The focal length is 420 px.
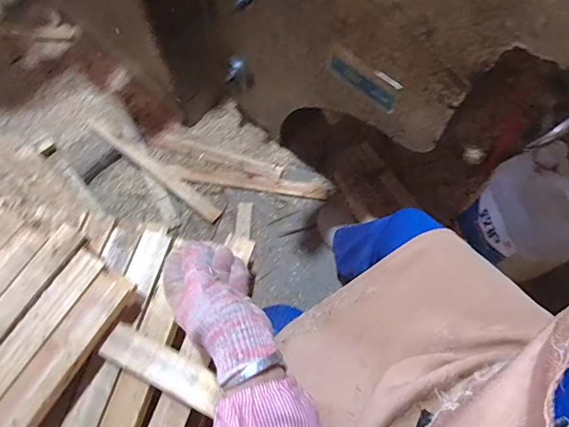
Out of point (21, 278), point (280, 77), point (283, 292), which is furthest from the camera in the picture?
point (283, 292)

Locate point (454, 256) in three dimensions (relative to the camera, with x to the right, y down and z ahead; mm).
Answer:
(257, 65, 635)

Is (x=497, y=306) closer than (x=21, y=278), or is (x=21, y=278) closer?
(x=21, y=278)

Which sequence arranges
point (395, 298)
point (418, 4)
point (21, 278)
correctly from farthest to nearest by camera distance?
point (395, 298), point (418, 4), point (21, 278)

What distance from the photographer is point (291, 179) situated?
3.966 feet

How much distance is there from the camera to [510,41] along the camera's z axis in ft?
1.650

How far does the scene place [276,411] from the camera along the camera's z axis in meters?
0.345

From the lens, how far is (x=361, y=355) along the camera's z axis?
59.6 cm

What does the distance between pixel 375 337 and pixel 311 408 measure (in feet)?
0.864

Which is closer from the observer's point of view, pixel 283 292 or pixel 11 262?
pixel 11 262

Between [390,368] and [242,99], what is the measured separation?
0.841 m

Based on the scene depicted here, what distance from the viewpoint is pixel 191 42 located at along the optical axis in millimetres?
993

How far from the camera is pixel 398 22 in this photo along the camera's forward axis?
0.604 m

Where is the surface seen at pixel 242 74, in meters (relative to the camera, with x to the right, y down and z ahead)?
(-0.105, -0.349, 1.059)

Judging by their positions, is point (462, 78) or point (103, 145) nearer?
point (462, 78)

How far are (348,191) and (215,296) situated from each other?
2.759 ft

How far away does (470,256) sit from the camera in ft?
2.084

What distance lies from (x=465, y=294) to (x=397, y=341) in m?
0.119

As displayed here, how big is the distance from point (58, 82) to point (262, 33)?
783 millimetres

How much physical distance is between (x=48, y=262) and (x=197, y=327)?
0.246 metres

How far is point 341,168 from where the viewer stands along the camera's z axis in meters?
1.221

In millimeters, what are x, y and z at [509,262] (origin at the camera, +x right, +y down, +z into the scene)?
(500, 108, 934)

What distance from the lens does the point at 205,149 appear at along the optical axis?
1.242m
